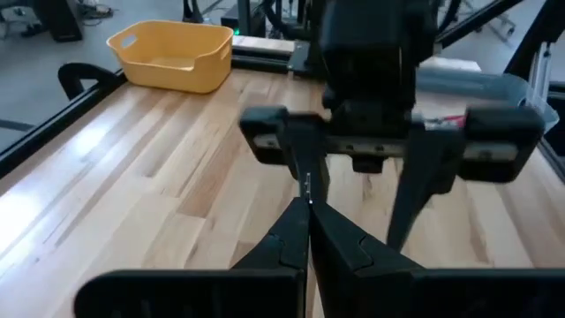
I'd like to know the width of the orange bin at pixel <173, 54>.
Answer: 8.2 inches
